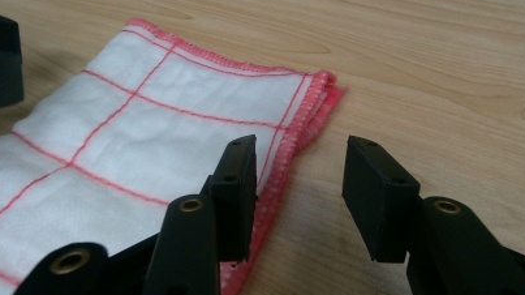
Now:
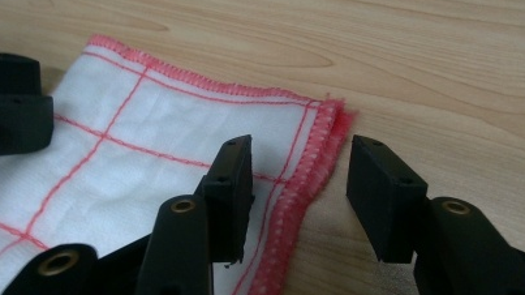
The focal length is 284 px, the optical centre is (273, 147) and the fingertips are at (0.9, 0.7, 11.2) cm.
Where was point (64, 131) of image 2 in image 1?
[100, 87]
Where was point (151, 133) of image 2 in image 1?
[175, 94]
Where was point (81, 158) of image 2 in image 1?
[115, 109]
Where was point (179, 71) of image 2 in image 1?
[200, 50]
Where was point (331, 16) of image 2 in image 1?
[331, 14]
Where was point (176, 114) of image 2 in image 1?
[197, 81]
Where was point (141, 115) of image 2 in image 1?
[167, 80]
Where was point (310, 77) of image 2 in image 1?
[310, 61]
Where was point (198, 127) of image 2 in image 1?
[214, 92]
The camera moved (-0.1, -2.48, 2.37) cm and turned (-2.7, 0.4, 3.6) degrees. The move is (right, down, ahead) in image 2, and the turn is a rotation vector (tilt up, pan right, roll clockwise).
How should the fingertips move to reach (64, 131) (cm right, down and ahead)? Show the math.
Same point in image 1: (100, 87)
Lens distortion: small
Corrected for the turn = (100, 87) rotated by (2.7, -0.4, -3.6) degrees = (92, 84)
Disparity in y = 84 - 131 = -47 px
Pixels from centre = 84 - 147 = -63 px
Depth = (focal length * move down - pixels from centre * move ahead) / disparity = (284 * (-2.48) - (-63) * 2.37) / (-47) = (-704.32 - (-149.31)) / (-47) = -555.01 / (-47) = 11.8 cm
Right of the camera = (x - centre x) * depth / focal length = (64 - 273) * 11.8 / 284 = -8.7 cm
Down from the camera = (y - centre y) * depth / focal length = (131 - 147) * 11.8 / 284 = -0.7 cm
From the fingertips = (right, down, depth) - fingertips = (-8.7, -0.7, 11.8) - (0.9, 0.7, 11.2) = (-9.6, -1.4, 0.6) cm
Would the fingertips close on that exact spot? no
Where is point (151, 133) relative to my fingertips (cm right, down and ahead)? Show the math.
Same point in image 1: (175, 94)
Lens distortion: small
Corrected for the turn = (175, 94) rotated by (2.7, -0.4, -3.6) degrees = (168, 86)
Disparity in y = 86 - 133 = -47 px
Pixels from centre = 86 - 147 = -61 px
Depth = (focal length * move down - pixels from centre * move ahead) / disparity = (284 * (-2.48) - (-61) * 2.37) / (-47) = (-704.32 - (-144.57)) / (-47) = -559.75 / (-47) = 11.9 cm
Right of the camera = (x - centre x) * depth / focal length = (151 - 273) * 11.9 / 284 = -5.1 cm
Down from the camera = (y - centre y) * depth / focal length = (133 - 147) * 11.9 / 284 = -0.6 cm
From the fingertips = (right, down, depth) - fingertips = (-5.1, -0.6, 11.9) - (0.9, 0.7, 11.2) = (-6.0, -1.3, 0.7) cm
Would the fingertips close on that exact spot? no
